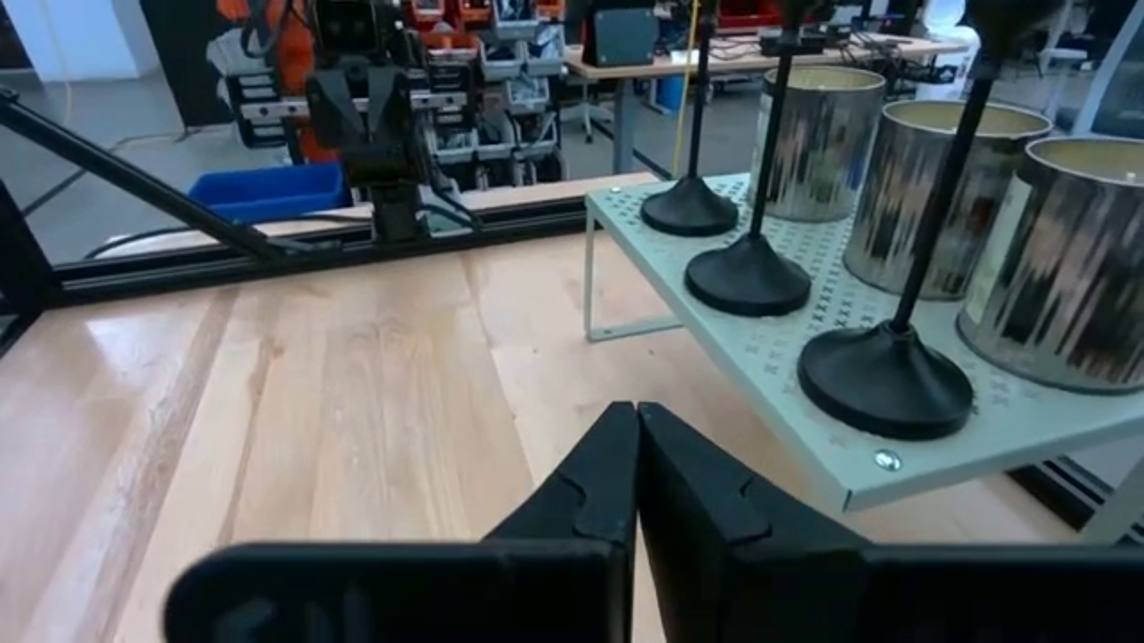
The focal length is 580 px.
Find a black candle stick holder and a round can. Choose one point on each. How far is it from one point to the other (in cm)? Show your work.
Black candle stick holder: at (880, 381), depth ≈ 22.4 cm
Round can: at (1050, 320), depth ≈ 23.7 cm
Offset in the image plane ≈ 8.1 cm
Depth offset = 23.7 - 22.4 = 1.3 cm
Straight-line distance = √(offset in the image plane² + depth offset²) = √(8.1² + 1.3²) = 8.2 cm
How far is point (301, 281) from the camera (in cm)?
61.8
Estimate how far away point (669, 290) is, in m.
0.323
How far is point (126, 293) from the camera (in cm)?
58.8
